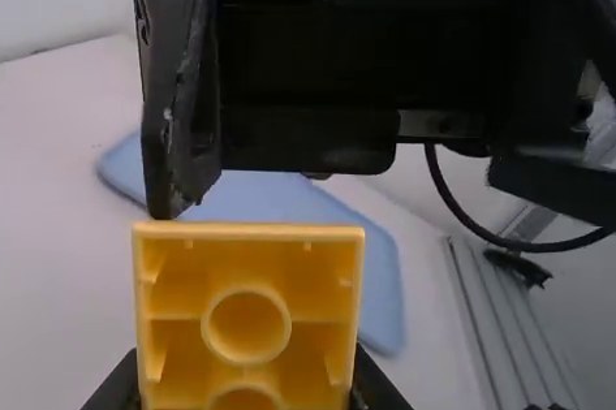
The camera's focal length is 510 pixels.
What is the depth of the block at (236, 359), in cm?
7.6
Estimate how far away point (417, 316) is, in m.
0.631
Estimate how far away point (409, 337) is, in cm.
58.0
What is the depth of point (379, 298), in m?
0.602
